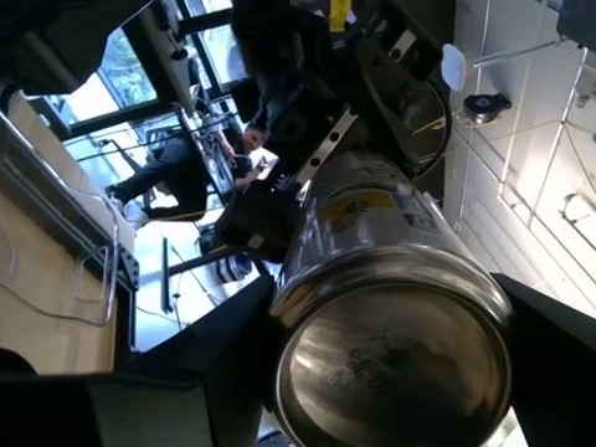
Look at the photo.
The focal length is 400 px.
**Is the camera closer to point (426, 344) than to point (71, 201)? Return a boolean.**
true

**How far does point (407, 241) lie from the point of view of this shot, in cm? Round it.**
8 centimeters

**At what distance from the camera does point (24, 320) appear, in cm? Round it.**
43 centimeters

**the depth at point (425, 400), in cm? Round it.**
8 centimeters

**Need the farther of point (504, 127) and point (145, 375) from the camera.**
point (504, 127)

**need distance point (426, 344) to point (504, 127)
Give it in cm. Round it.**
405 centimeters

